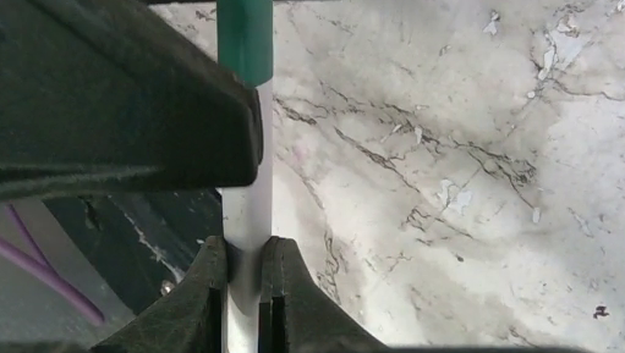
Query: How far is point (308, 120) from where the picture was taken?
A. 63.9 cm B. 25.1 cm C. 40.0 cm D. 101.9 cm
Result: B
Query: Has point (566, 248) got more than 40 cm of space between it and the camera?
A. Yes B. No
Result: B
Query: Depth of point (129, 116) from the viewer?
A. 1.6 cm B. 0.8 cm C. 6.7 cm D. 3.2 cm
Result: C
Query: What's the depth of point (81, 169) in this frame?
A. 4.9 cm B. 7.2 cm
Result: B
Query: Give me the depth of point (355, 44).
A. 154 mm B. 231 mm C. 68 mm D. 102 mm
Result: B
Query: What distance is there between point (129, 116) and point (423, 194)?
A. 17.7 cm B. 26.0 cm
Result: A
